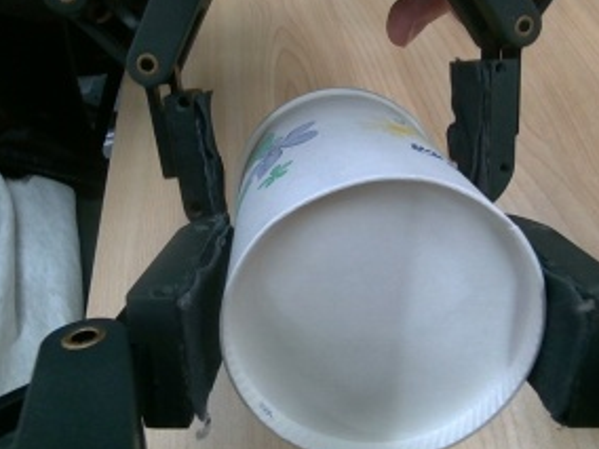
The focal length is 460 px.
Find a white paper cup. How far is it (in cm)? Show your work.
Location: (384, 300)
Endpoints: (233, 260), (542, 300)
Size in pixels = √((542 − 233)² + (300 − 260)²) = 312 px
Actual size ≈ 5.0 cm
Distance from the camera = focal length × actual size / size in pixels = 460 × 5.0 / 312 = 7.4 cm
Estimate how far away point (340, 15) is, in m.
0.345
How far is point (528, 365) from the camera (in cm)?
7.6
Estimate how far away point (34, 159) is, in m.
0.324
